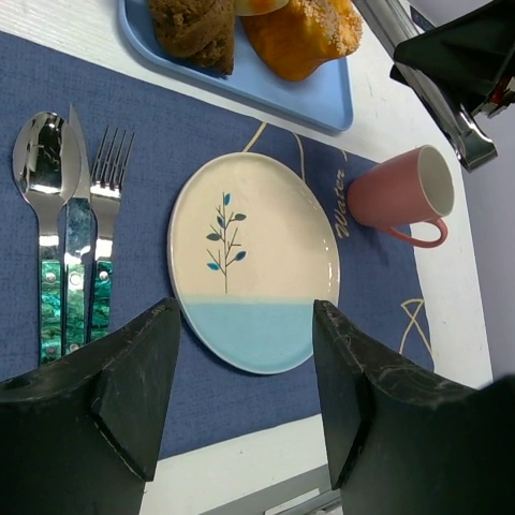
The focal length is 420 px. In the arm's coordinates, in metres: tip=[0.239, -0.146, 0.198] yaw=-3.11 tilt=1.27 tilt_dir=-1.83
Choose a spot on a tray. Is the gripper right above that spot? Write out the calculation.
Tray: pixel (319, 101)
Where the gripper would land: (71, 338)
Gap right in the picture ≈ 0.255 m
Gap up in the picture ≈ 0.301 m
Picture right, in the arm's axes = (cos(yaw), sin(yaw)) = (cos(-3.11), sin(-3.11)) = (-1.000, -0.032)
Picture up, in the arm's axes = (-sin(yaw), cos(yaw)) = (0.032, -1.000)
Move = gap right × picture right + gap up × picture up = 0.255 × (-1.000, -0.032) + 0.301 × (0.032, -1.000) = (-0.245, -0.309) m
Goal = tip + move = (0.239, -0.146) + (-0.245, -0.309) = (-0.006, -0.455) m
Length of the move = √((-0.245)² + (-0.309)²) = 0.394 m
Lined up (within 0.02 m)? 0.394 ≥ 0.02, so no
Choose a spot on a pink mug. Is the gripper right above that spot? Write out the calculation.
Pink mug: pixel (405, 190)
Where the gripper would land: (71, 338)
Gap right in the picture ≈ 0.299 m
Gap up in the picture ≈ 0.171 m
Picture right, in the arm's axes = (cos(yaw), sin(yaw)) = (cos(-3.11), sin(-3.11)) = (-1.000, -0.032)
Picture up, in the arm's axes = (-sin(yaw), cos(yaw)) = (0.032, -1.000)
Move = gap right × picture right + gap up × picture up = 0.299 × (-1.000, -0.032) + 0.171 × (0.032, -1.000) = (-0.294, -0.181) m
Goal = tip + move = (0.239, -0.146) + (-0.294, -0.181) = (-0.055, -0.327) m
Length of the move = √((-0.294)² + (-0.181)²) = 0.345 m
Lined up (within 0.02 m)? 0.345 ≥ 0.02, so no
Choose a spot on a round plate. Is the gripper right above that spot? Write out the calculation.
Round plate: pixel (252, 247)
Where the gripper would land: (71, 338)
Gap right in the picture ≈ 0.154 m
Gap up in the picture ≈ 0.095 m
Picture right, in the arm's axes = (cos(yaw), sin(yaw)) = (cos(-3.11), sin(-3.11)) = (-1.000, -0.032)
Picture up, in the arm's axes = (-sin(yaw), cos(yaw)) = (0.032, -1.000)
Move = gap right × picture right + gap up × picture up = 0.154 × (-1.000, -0.032) + 0.095 × (0.032, -1.000) = (-0.151, -0.100) m
Goal = tip + move = (0.239, -0.146) + (-0.151, -0.100) = (0.088, -0.246) m
Length of the move = √((-0.151)² + (-0.100)²) = 0.181 m
Lined up (within 0.02 m)? 0.181 ≥ 0.02, so no
